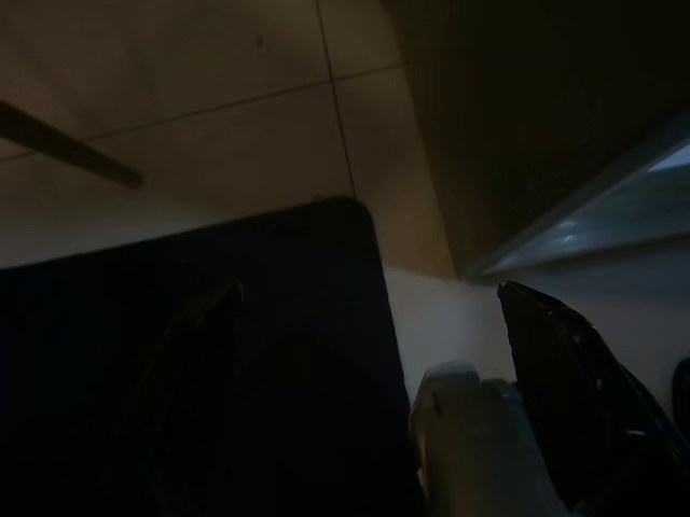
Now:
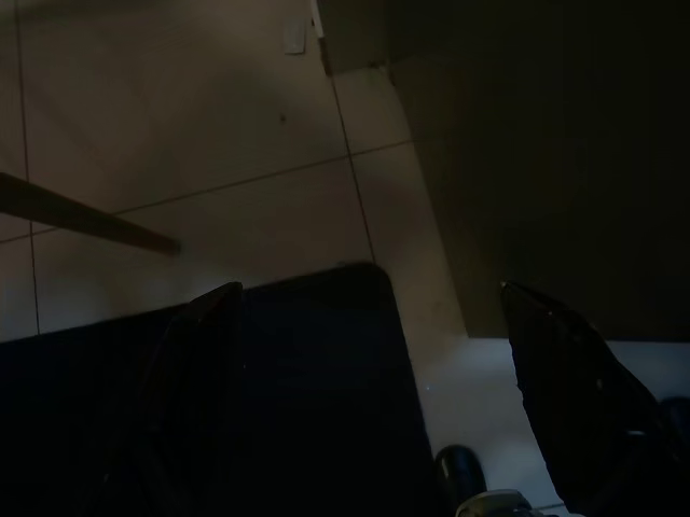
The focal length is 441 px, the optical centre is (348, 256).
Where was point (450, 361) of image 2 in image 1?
[435, 308]
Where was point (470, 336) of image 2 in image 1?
[459, 279]
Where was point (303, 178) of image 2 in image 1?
[279, 104]
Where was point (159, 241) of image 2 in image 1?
[117, 169]
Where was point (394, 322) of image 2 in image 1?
[373, 263]
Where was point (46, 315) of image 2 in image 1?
out of view
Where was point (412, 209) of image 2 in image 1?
[399, 139]
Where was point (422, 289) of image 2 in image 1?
[407, 227]
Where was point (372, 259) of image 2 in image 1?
[352, 193]
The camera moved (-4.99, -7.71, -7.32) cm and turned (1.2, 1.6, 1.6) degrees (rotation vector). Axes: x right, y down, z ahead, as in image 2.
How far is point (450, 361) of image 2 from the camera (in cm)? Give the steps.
Match in image 1: (435, 308)
Lens distortion: small
Corrected for the turn = (435, 308) rotated by (-1.2, -1.6, -1.6) degrees = (424, 315)
Shift in y = 315 - 361 = -46 px
Pixels from centre = 315 - 256 = 59 px
Depth = (focal length · move down - pixels from centre · move ahead) / shift = (441 · (-7.71) - 59 · (-7.32)) / (-46) = (-3400.11 - (-431.88)) / (-46) = -2968.23 / (-46) = 64.5 cm
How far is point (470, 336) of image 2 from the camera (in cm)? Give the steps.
Match in image 1: (459, 279)
Lens distortion: small
Corrected for the turn = (459, 279) rotated by (-1.2, -1.6, -1.6) degrees = (447, 285)
Shift in y = 285 - 336 = -51 px
Pixels from centre = 285 - 256 = 29 px
Depth = (focal length · move down - pixels from centre · move ahead) / shift = (441 · (-7.71) - 29 · (-7.32)) / (-51) = (-3400.11 - (-212.28)) / (-51) = -3187.83 / (-51) = 62.5 cm
